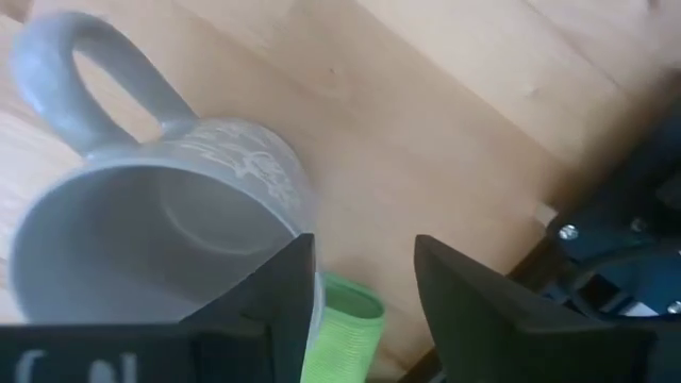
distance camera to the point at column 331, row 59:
17 cm.
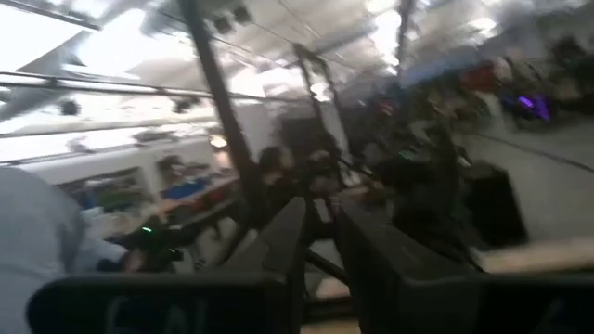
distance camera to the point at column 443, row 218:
45 cm.
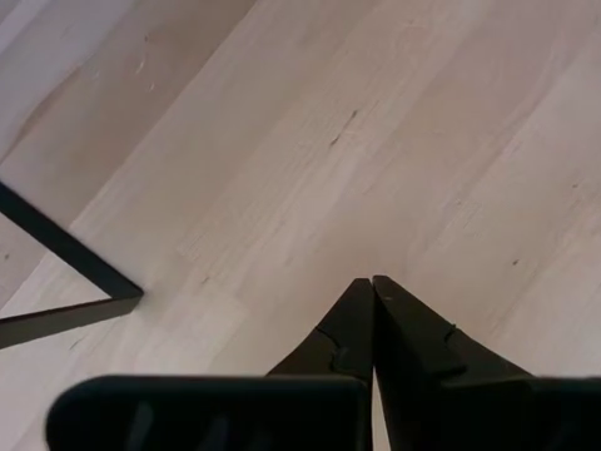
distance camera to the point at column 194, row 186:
21 cm.
